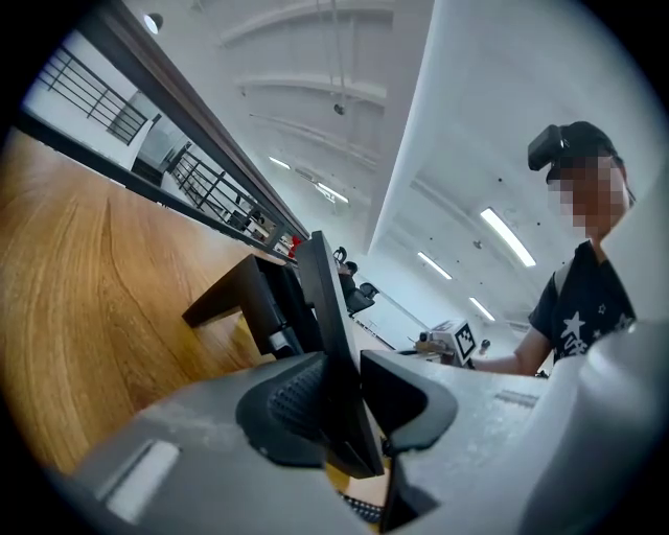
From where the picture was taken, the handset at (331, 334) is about 9.9 centimetres away.
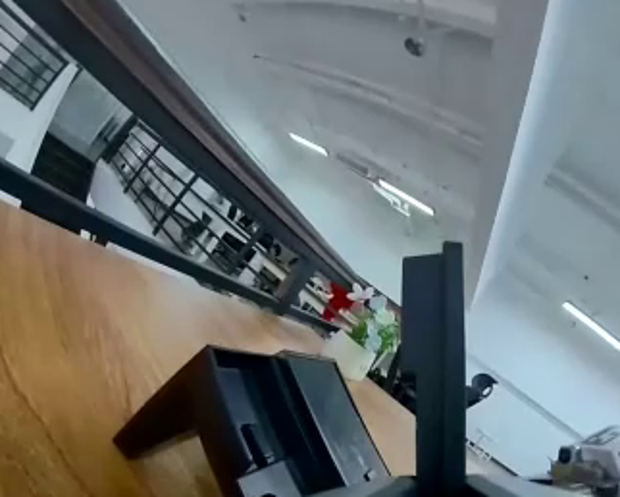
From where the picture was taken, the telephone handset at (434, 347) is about 8.9 centimetres away.
